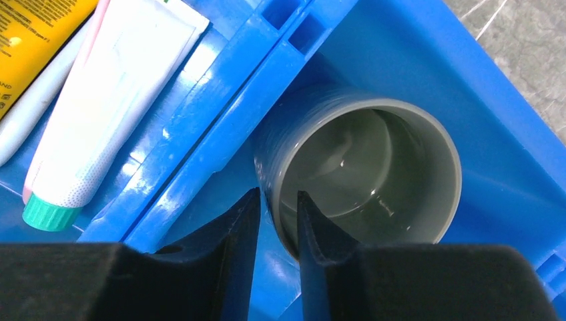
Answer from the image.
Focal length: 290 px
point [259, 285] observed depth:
9.3 inches
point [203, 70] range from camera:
7.3 inches
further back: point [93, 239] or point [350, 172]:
Point [350, 172]
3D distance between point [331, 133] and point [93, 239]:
5.5 inches
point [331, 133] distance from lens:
7.6 inches
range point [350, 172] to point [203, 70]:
4.6 inches
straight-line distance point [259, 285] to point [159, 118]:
5.9 inches
